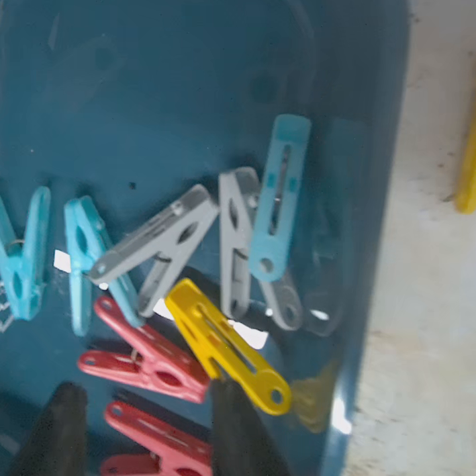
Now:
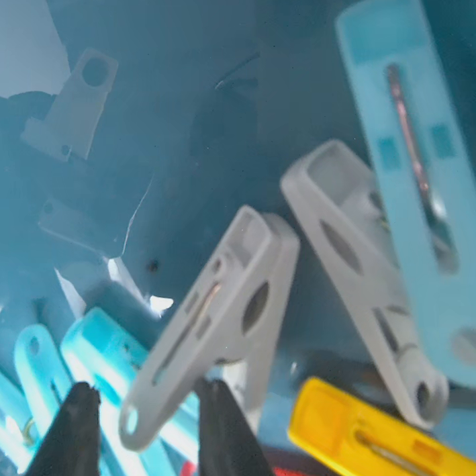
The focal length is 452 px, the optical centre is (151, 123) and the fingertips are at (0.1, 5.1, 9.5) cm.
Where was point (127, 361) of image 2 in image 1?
[99, 232]
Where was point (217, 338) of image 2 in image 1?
[162, 241]
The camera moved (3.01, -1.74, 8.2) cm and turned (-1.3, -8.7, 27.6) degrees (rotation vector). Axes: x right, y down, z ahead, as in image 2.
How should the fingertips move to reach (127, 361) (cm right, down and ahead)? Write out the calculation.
Match in image 1: (99, 232)
Lens distortion: small
With the camera's turn undone = (99, 232) rotated by (1.3, 8.7, -27.6) degrees = (219, 217)
Parallax in y = 217 - 361 = -144 px
Pixels from centre = 217 - 123 = 94 px
Depth = (focal length * move down - pixels from centre * move ahead) / parallax = (452 * (-1.74) - 94 * 8.2) / (-144) = (-786.48 - 770.8) / (-144) = -1557.28 / (-144) = 10.8 cm
Right of the camera ~ -0.6 cm
Down from the camera ~ 5.3 cm
From the fingertips = (right, down, depth) - fingertips = (-0.6, 5.3, 10.8) - (0.1, 5.1, 9.5) = (-0.7, 0.2, 1.3) cm
Between the fingers? maybe
